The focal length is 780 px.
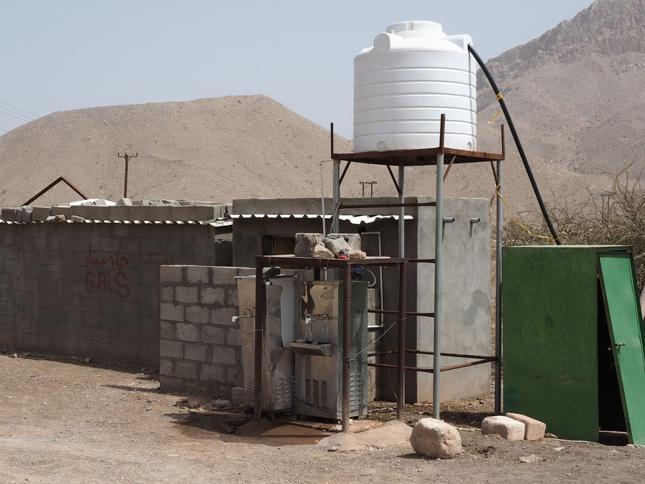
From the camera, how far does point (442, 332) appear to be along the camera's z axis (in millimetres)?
9786

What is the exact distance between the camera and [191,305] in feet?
31.4

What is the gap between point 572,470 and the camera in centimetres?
609

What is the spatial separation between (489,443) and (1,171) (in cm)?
6882

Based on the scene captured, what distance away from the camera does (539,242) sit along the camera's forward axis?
15878mm

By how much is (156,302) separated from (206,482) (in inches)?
253

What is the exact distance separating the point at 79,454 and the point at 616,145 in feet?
243

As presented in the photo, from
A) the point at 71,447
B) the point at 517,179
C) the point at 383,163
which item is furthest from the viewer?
the point at 517,179

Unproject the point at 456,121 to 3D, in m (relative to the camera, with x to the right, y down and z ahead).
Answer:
(1.34, -1.21, 7.85)

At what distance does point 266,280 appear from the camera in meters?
7.92

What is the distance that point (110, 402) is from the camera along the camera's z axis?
9242mm

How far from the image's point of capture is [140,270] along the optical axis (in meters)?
12.1

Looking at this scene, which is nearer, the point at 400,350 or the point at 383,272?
the point at 400,350

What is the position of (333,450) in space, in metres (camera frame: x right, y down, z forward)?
(0.10, 1.84, 6.87)

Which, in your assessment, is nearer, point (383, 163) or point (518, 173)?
point (383, 163)

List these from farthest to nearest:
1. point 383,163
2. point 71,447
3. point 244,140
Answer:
point 244,140, point 383,163, point 71,447

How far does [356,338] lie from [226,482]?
2547 millimetres

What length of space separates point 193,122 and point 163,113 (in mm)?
3486

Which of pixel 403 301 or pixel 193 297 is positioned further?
pixel 193 297

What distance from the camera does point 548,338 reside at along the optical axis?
7.60m

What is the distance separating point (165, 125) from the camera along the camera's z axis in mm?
72941

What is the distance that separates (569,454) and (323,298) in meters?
2.64

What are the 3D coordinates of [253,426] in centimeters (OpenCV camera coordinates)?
(-70, 186, 784)
